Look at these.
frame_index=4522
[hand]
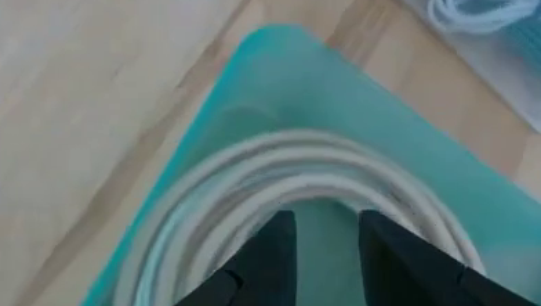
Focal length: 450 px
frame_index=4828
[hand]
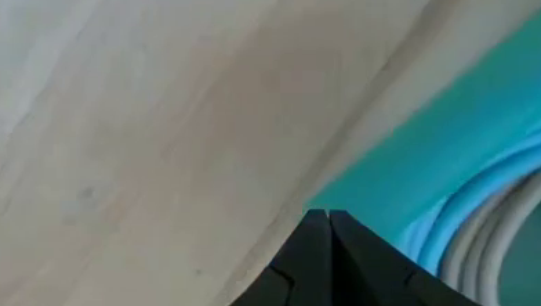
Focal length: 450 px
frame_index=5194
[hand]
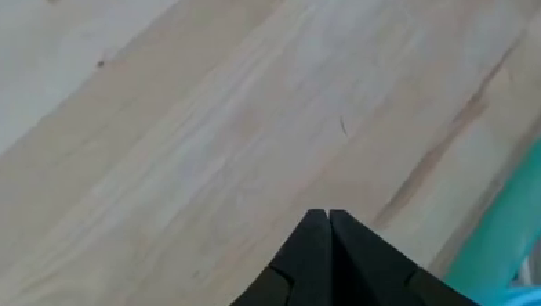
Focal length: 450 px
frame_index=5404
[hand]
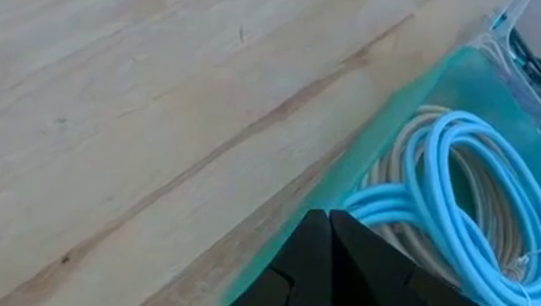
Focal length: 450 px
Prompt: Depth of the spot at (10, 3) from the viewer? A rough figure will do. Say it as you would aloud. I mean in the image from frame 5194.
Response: Twenty-seven centimetres.

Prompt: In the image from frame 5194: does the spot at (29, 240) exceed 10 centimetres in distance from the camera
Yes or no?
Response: Yes.

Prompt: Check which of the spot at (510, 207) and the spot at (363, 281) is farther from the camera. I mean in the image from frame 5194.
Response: The spot at (510, 207).

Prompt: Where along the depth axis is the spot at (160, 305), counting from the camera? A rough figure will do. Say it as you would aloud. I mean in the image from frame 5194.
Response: Twenty-five centimetres.

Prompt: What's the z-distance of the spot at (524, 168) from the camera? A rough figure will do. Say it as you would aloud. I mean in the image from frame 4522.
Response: Twenty-seven centimetres.

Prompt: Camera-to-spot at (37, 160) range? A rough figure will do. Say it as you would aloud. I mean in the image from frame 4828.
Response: Sixteen centimetres.

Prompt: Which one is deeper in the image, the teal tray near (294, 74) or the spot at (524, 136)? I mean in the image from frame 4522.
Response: The spot at (524, 136).

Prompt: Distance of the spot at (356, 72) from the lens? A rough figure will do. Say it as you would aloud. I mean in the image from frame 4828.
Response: Sixteen centimetres.

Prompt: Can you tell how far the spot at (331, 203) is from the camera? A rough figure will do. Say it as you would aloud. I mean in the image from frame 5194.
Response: Twenty-eight centimetres.

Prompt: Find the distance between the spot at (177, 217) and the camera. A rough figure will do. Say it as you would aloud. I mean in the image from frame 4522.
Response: Nineteen centimetres.

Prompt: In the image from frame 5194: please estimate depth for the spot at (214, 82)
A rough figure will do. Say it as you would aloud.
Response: Twenty-eight centimetres.

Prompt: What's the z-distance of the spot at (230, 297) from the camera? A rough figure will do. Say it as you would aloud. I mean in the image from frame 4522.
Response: Seven centimetres.

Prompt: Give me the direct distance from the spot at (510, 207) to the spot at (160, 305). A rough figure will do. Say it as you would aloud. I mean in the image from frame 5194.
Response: Twenty-two centimetres.

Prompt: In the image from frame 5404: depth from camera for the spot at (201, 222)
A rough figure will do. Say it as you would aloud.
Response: Twenty-eight centimetres.

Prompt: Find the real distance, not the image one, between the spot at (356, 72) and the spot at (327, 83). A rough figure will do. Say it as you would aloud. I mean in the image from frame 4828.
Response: One centimetre.

